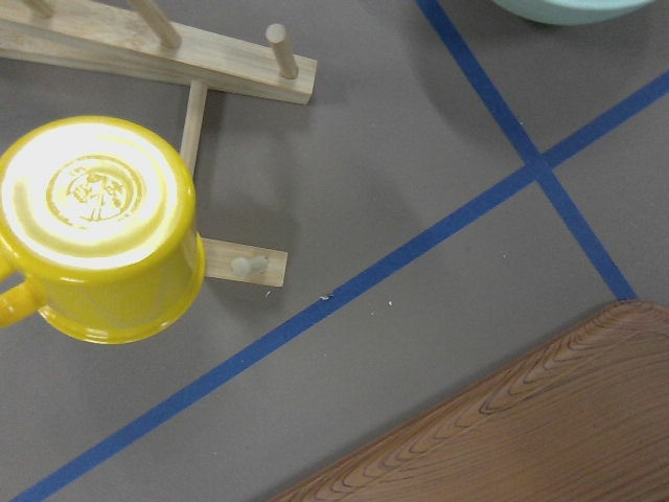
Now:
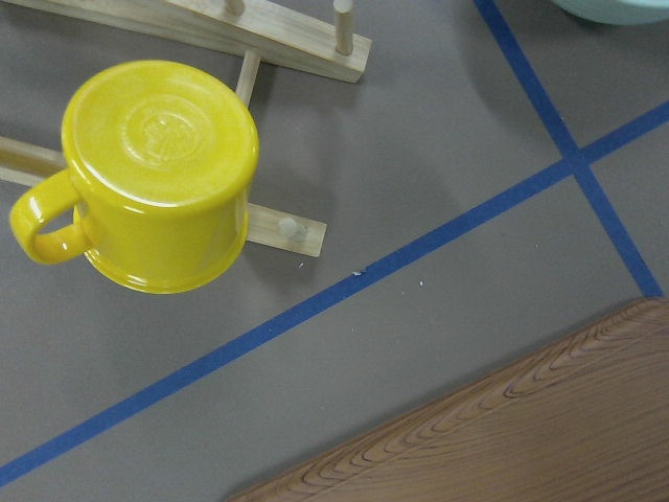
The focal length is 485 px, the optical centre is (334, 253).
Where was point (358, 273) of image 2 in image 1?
[325, 297]
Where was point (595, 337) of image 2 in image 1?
[568, 346]
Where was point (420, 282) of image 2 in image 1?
[389, 302]
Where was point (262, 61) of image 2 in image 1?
[210, 89]
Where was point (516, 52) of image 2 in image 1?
[470, 58]
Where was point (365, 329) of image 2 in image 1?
[337, 354]
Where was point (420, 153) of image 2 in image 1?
[379, 170]
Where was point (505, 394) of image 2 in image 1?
[481, 411]
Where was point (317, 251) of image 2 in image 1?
[280, 281]
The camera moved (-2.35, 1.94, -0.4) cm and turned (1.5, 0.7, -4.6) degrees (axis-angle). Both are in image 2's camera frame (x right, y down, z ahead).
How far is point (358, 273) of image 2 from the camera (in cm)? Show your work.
Same point in image 1: (325, 297)
Lens distortion: small
Without the rotation = (325, 297) rotated by (-1.5, -0.7, 4.6) degrees = (315, 309)
Shift in x = 315 - 358 = -43 px
Pixels from centre = 315 - 334 = -19 px
Depth = (focal length * move right - pixels from centre * move ahead) / shift = (485 * (-2.35) - (-19) * (-0.4)) / (-43) = (-1139.75 - 7.6) / (-43) = -1147.35 / (-43) = 26.7 cm
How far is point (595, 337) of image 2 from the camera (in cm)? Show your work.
Same point in image 1: (568, 346)
Lens distortion: small
Without the rotation = (568, 346) rotated by (-1.5, -0.7, 4.6) degrees = (553, 377)
Shift in x = 553 - 595 = -42 px
Pixels from centre = 553 - 334 = 219 px
Depth = (focal length * move right - pixels from centre * move ahead) / shift = (485 * (-2.35) - 219 * (-0.4)) / (-42) = (-1139.75 - (-87.6)) / (-42) = -1052.15 / (-42) = 25.1 cm
